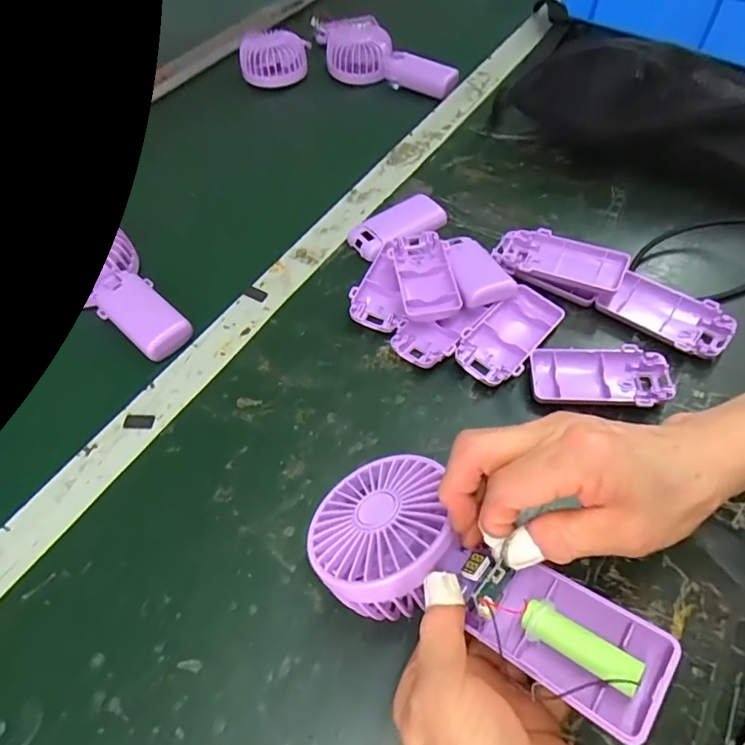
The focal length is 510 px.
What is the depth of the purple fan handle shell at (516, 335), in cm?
39.1
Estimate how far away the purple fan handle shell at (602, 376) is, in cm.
36.4
